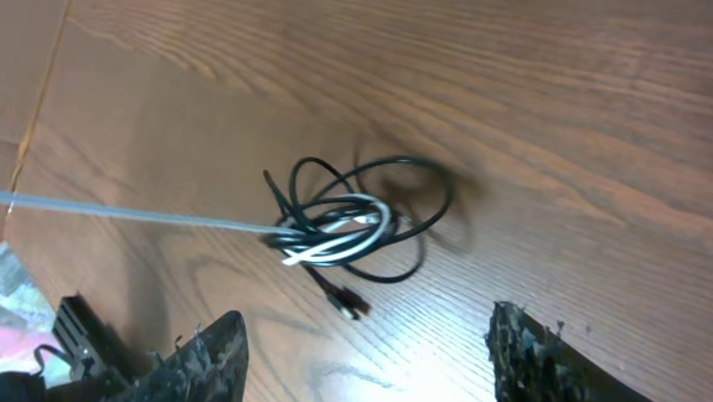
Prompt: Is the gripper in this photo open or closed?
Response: Open

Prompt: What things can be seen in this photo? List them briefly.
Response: Tangled cables, a wood-grain surface, gripper fingers

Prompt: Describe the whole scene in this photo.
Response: A loose tangle of black and whitish cables lies on a brown wood-grain surface, with a pale strand stretching off to the left. Two dark, ragged-looking gripper fingers reach in from the bottom edge. A pale, multicoloured patch and a dark object are partly visible in the lower left corner.

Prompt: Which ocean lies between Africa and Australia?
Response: The Indian Ocean lies between Africa and Australia.

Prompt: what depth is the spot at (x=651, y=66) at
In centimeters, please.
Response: The camera is 25.4 centimeters from the spot at (x=651, y=66).

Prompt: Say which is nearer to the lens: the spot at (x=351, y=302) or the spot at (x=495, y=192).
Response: It's the spot at (x=495, y=192).

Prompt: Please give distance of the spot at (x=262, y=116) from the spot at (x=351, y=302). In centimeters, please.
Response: That's roughly 22.4 centimeters.

